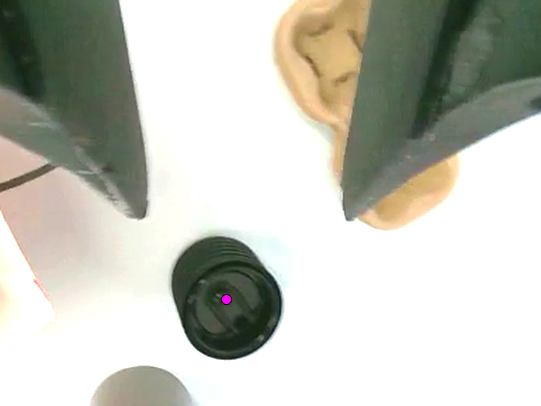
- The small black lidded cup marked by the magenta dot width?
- 8.7 cm
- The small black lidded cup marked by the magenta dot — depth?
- 48.0 cm
